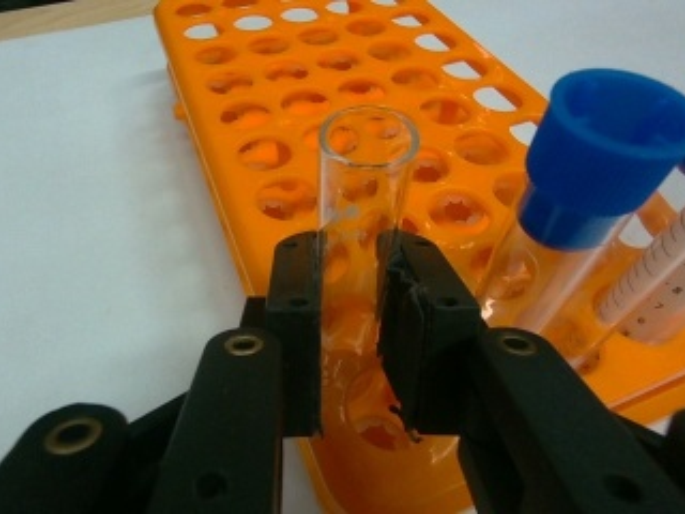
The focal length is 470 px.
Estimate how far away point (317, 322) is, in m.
0.076
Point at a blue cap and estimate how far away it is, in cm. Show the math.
Pixel: (621, 127)
Edges: (549, 109), (643, 200)
Span in the image = sqrt((643 - 549)**2 + (200 - 109)**2) = 131 px
True span ~ 1.5 cm
Distance = focal length * true span / span in the image = 470 * 1.5 / 131 = 5.4 cm
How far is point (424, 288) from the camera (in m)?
0.078
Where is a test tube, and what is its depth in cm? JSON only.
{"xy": [369, 135], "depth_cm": 7.2}
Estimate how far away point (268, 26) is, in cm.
21.3
